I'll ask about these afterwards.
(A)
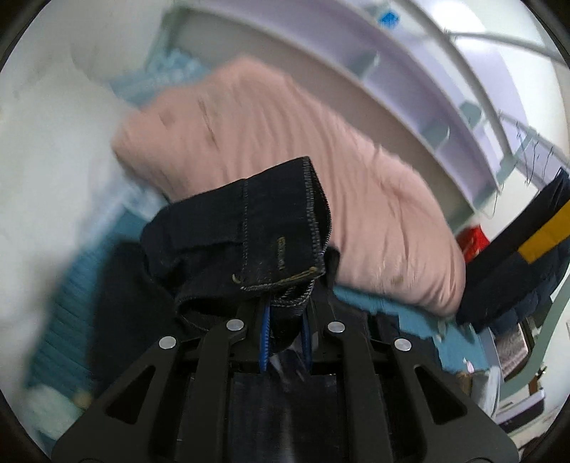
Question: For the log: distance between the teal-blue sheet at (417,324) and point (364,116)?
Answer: It comes to 78.0 cm.

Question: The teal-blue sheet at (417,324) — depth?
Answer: Roughly 54.2 cm from the viewpoint.

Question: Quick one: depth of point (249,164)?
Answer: Looks like 29.3 cm.

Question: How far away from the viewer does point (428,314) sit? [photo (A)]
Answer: The depth is 60.8 cm.

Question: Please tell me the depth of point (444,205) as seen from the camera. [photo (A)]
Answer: That's 101.7 cm.

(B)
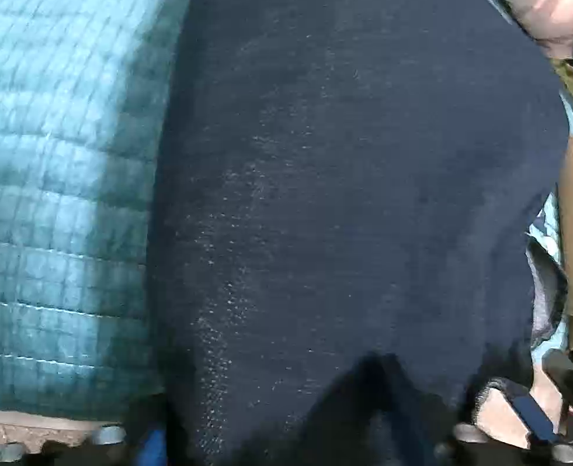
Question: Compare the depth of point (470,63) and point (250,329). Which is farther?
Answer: Farther: point (470,63)

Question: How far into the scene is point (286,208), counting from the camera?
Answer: About 10.1 cm from the camera.

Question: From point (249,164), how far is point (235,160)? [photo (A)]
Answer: 2.0 cm

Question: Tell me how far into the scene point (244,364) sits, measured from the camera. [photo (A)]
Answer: 6.0 cm from the camera.

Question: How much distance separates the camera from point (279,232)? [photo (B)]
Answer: Looks like 10.0 cm.

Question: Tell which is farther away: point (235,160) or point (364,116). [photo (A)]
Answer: Point (364,116), it's more distant.

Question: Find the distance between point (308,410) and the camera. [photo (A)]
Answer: The camera is 23.7 cm from point (308,410).

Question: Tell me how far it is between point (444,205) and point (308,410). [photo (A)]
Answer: I get 124.7 cm.

